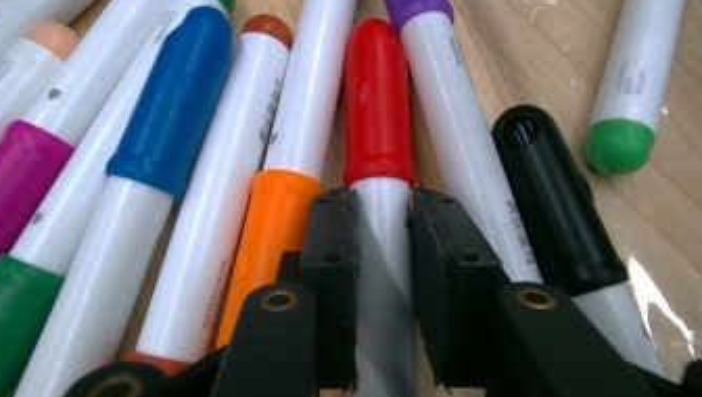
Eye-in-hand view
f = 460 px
Operator: Range to the surface at (55,268)?
Robot: About 96mm.
Operator: Range to the surface at (558,132)?
Robot: About 108mm.
Operator: Range to the surface at (84,258)?
Robot: About 96mm.
Operator: Range to the surface at (462,343)?
Robot: About 70mm.
Operator: Range to the surface at (318,239)?
Robot: About 72mm.
Operator: Range to the surface at (262,92)?
Robot: About 114mm.
Operator: how far away is the surface at (84,258) from the surface at (262,92)
Robot: About 55mm.
